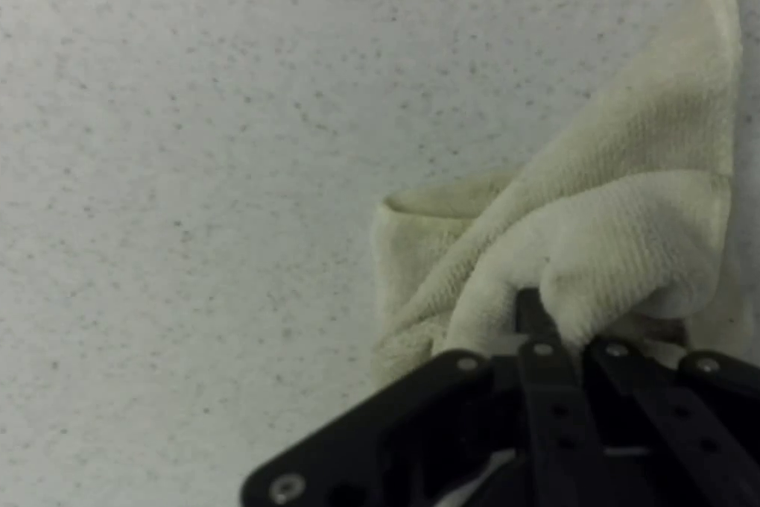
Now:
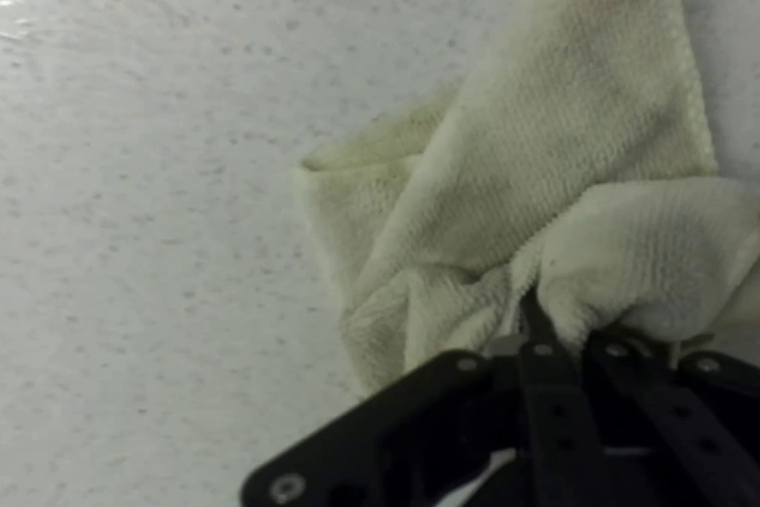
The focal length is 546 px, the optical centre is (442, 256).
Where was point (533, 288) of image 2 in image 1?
moved
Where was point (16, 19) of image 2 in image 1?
out of view
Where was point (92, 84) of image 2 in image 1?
out of view
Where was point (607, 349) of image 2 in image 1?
on the gripper
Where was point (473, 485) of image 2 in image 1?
moved
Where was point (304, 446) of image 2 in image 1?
on the gripper
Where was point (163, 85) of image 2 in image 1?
out of view
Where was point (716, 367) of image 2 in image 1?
on the gripper
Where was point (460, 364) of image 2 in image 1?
on the gripper
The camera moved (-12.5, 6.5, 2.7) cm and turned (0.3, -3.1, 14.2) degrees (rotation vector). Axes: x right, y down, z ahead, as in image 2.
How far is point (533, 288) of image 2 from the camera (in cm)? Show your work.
In image 1: it moved, so can't triangulate
Depth ≈ 16.2 cm
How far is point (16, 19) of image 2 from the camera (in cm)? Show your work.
In image 1: out of view, so can't triangulate
Depth ≈ 15.0 cm
